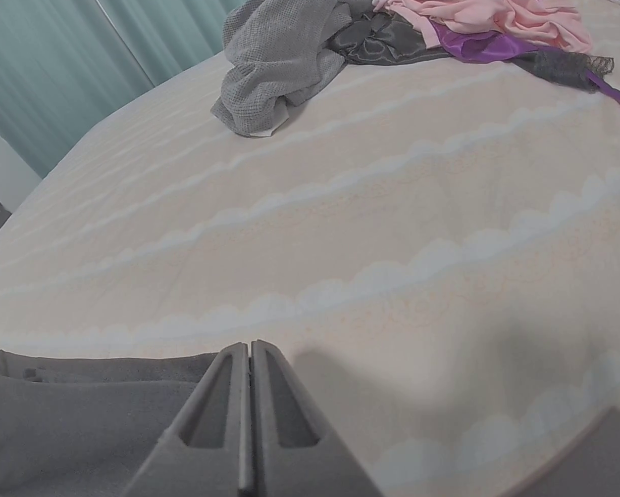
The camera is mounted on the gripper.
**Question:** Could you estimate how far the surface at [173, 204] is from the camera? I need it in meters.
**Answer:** I'd say 0.217 meters.

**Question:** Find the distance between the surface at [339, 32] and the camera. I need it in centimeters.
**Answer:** 28.1 centimeters or so.

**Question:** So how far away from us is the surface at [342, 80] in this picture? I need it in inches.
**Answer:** The surface at [342, 80] sits about 10.7 inches away.

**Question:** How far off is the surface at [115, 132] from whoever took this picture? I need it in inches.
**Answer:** It's about 22.5 inches away.

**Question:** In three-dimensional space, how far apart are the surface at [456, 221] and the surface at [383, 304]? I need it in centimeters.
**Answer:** I'd say 5.7 centimeters.

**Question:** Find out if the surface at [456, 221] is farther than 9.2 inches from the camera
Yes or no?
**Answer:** No.

